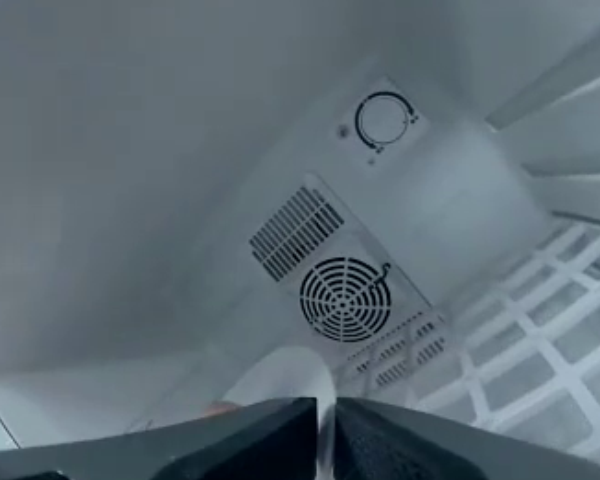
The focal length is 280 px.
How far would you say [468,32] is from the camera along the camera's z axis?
10.6cm

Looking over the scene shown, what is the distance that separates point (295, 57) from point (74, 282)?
19.5 cm

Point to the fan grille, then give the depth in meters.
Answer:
(341, 295), 0.239 meters

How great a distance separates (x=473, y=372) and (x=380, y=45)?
0.209 m

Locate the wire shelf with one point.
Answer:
(597, 324)

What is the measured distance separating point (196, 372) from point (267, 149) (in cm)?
24.2

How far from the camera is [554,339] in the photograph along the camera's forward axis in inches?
3.30

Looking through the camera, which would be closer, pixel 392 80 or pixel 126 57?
pixel 126 57

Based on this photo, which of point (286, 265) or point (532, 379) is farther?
point (286, 265)

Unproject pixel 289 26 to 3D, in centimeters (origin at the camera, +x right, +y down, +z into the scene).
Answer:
(-0.6, -10.3, 11.8)

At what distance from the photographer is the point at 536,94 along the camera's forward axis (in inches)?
3.80

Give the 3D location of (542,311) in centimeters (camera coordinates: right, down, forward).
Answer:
(11.6, 3.3, 10.3)

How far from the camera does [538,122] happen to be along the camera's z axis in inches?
4.32

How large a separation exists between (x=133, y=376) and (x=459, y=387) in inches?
10.65

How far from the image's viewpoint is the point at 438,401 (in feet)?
0.381

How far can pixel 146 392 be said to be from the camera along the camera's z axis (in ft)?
0.741

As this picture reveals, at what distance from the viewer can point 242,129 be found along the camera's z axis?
6.78 inches

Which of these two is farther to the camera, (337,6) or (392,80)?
(392,80)

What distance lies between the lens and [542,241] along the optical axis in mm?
153
